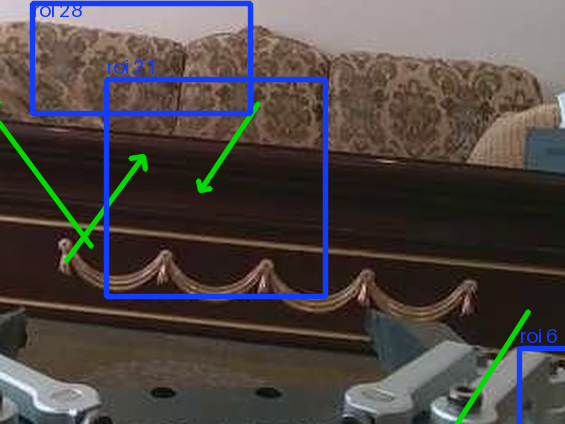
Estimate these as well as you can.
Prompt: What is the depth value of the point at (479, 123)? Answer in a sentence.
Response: The estimated depth of the point at (479, 123) from the camera is 2.58 meters.

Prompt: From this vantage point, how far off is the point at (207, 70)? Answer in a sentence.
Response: The range from the camera to the point at (207, 70) is 2.54 meters.

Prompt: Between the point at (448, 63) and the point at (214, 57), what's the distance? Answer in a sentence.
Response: A straight line from the point at (448, 63) to the point at (214, 57) would be 0.83 meters long.

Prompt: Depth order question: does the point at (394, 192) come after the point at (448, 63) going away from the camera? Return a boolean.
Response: false

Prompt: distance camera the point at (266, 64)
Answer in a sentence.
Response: The point at (266, 64) appears at a camera distance of 2.56 meters.

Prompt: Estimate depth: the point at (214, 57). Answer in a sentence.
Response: The camera is separated from the point at (214, 57) by 2.56 meters.

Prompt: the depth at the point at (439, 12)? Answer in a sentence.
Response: In camera coordinates, the point at (439, 12) has a depth of 2.89 meters.

